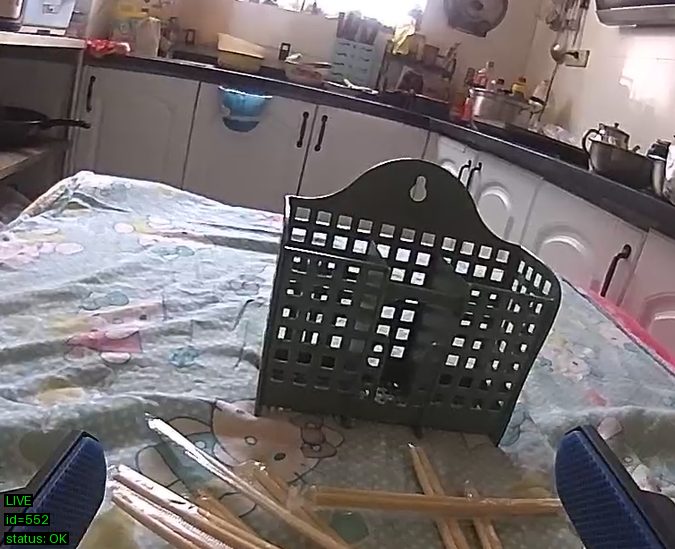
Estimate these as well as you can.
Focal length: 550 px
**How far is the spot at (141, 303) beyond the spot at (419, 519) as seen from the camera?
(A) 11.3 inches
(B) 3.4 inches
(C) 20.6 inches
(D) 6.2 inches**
(D)

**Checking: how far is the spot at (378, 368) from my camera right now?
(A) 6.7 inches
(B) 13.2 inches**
(B)

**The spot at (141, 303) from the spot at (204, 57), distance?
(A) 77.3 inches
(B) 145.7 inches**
(A)

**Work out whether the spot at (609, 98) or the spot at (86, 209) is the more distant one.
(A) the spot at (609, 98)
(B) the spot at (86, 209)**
(A)

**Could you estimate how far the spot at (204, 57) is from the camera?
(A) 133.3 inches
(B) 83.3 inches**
(B)

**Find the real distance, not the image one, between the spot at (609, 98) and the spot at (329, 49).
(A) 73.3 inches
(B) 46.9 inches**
(B)

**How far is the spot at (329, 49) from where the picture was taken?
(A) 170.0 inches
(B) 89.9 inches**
(B)

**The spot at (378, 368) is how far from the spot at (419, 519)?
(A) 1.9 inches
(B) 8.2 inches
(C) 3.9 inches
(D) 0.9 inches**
(C)

